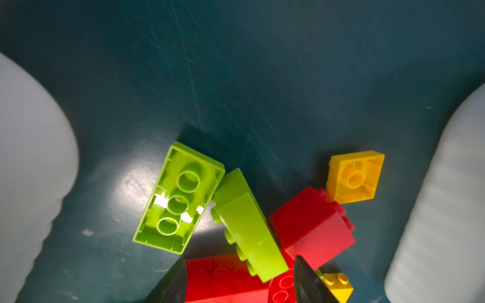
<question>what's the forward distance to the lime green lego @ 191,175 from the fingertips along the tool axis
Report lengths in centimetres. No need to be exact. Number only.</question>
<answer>2</answer>
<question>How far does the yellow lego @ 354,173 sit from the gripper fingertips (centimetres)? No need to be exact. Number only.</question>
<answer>9</answer>
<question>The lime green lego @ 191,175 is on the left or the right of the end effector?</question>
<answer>left</answer>
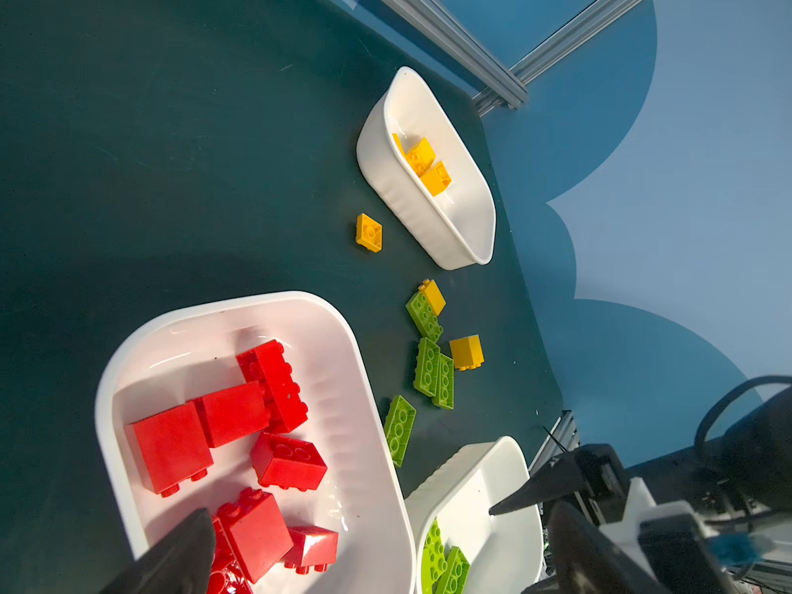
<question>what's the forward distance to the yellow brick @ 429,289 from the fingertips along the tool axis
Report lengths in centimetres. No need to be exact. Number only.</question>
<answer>35</answer>
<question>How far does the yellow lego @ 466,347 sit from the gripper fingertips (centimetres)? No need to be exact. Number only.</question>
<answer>39</answer>
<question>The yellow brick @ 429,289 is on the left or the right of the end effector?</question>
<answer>right</answer>
